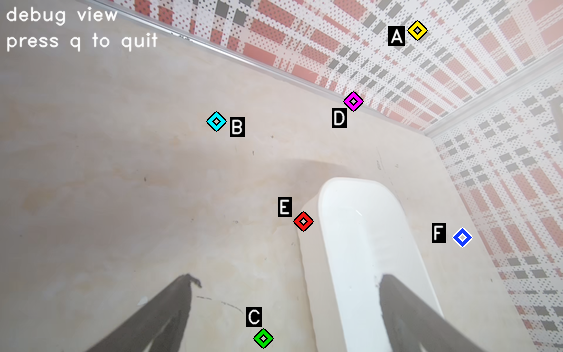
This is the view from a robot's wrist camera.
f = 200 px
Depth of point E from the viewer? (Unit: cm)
Approx. 24.5 centimeters
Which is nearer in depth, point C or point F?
Point C
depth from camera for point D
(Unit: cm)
Approx. 52.8 centimeters
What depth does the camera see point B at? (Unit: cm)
Approx. 27.9 centimeters
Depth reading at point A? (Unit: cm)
Approx. 40.5 centimeters
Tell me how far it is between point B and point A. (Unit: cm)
Approx. 44.5 centimeters
